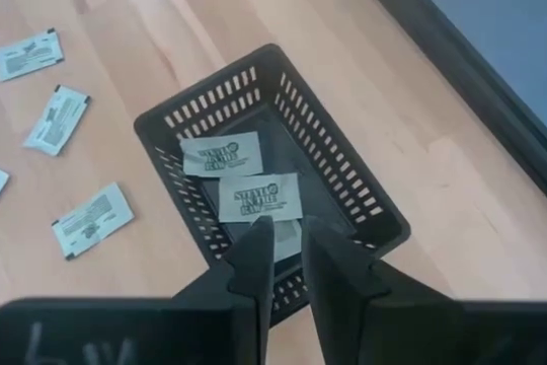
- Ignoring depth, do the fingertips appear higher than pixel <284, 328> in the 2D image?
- yes
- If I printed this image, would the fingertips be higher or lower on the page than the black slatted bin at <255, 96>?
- lower
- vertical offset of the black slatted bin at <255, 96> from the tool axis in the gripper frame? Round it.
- 0.03 metres up
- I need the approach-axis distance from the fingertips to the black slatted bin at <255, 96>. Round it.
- 0.17 metres
